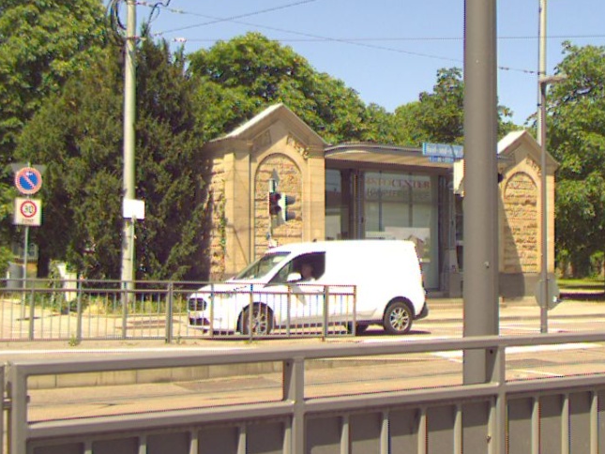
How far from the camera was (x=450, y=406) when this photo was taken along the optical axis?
29.9 feet

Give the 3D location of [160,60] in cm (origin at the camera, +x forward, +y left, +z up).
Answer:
(2439, 377, 422)

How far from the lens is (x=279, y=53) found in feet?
148

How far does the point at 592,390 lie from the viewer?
33.6ft

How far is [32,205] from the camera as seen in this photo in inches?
852

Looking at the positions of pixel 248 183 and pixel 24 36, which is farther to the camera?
pixel 24 36

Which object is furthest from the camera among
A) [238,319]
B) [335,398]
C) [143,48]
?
[143,48]

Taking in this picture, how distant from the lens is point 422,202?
28637 mm

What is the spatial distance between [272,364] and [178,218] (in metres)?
12.7

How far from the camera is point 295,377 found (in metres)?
11.2

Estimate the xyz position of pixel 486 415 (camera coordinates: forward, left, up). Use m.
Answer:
(9.13, -1.81, -1.78)

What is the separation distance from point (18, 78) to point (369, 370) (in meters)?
28.5

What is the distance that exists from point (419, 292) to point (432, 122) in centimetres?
2474

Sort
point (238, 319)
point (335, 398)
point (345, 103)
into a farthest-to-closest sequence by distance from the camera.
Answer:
point (345, 103) → point (238, 319) → point (335, 398)

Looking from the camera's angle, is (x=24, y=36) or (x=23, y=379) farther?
(x=24, y=36)

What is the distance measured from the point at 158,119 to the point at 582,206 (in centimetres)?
1561

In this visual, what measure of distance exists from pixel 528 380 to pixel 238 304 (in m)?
7.11

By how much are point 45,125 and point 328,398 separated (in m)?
16.3

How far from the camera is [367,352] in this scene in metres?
13.3

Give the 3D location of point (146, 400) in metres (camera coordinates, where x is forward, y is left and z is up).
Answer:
(9.28, 1.58, -1.68)

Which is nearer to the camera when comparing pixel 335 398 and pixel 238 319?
pixel 335 398

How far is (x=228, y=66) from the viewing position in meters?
45.9

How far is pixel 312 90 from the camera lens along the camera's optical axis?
47372 millimetres
